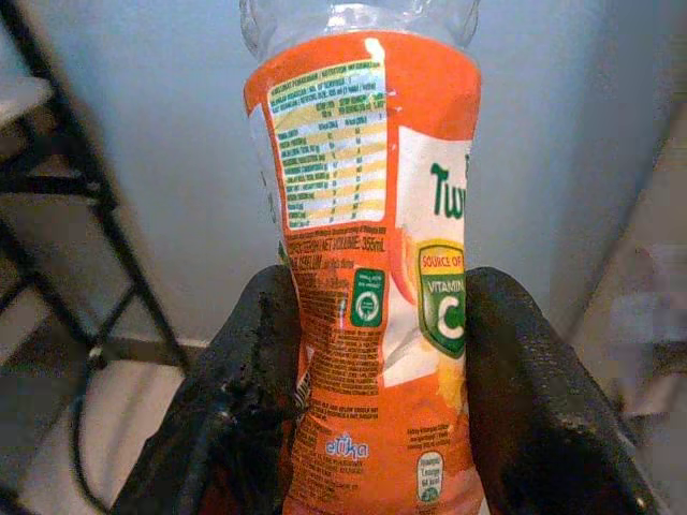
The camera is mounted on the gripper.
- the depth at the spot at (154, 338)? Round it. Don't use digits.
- thirty-five inches
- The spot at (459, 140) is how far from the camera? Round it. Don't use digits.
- three inches
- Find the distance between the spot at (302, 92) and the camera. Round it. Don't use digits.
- three inches
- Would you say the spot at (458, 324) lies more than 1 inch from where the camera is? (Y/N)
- Y
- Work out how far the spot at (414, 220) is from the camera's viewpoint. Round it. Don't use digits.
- three inches
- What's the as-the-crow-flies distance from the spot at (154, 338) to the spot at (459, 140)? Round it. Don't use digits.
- thirty-six inches
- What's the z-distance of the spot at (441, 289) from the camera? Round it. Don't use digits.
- three inches
